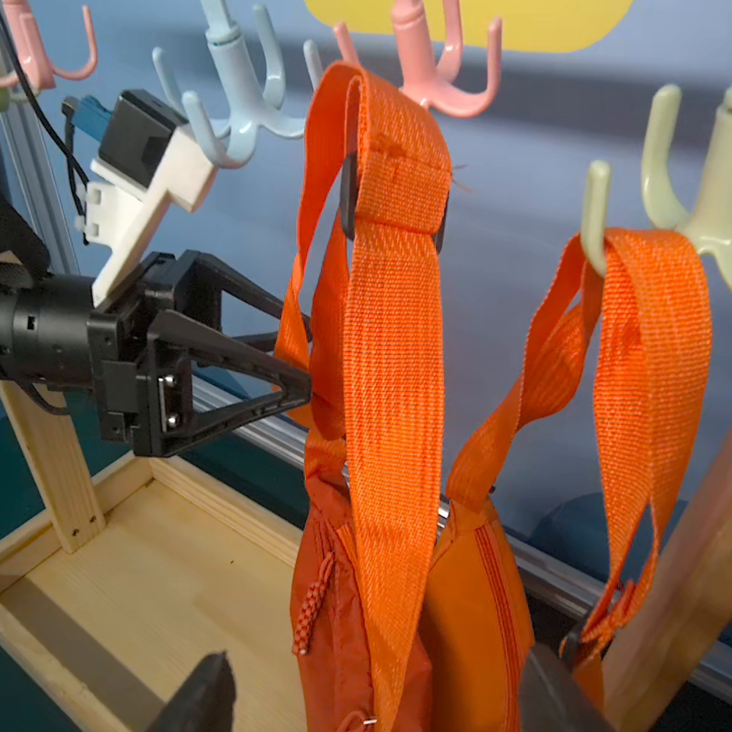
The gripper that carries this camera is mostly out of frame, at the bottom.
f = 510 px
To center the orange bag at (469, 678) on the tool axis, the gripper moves 76mm right and 261mm down.
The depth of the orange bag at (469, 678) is 386mm.
